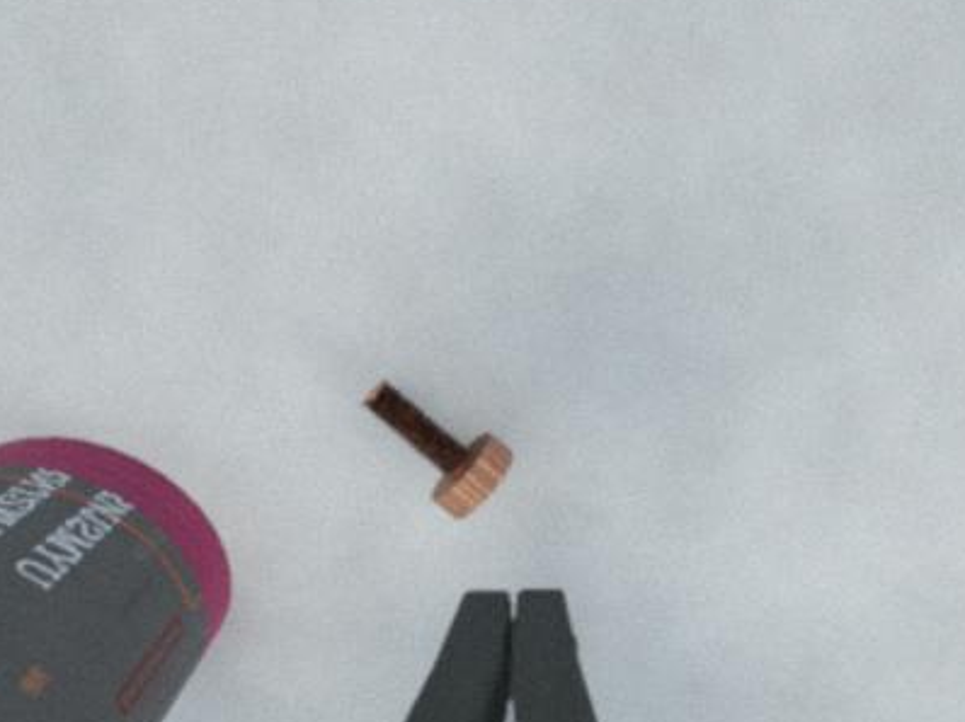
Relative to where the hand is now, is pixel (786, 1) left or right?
right

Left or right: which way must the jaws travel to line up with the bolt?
left

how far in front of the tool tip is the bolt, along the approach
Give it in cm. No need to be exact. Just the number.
5

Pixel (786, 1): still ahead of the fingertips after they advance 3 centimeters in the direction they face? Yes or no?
Yes.

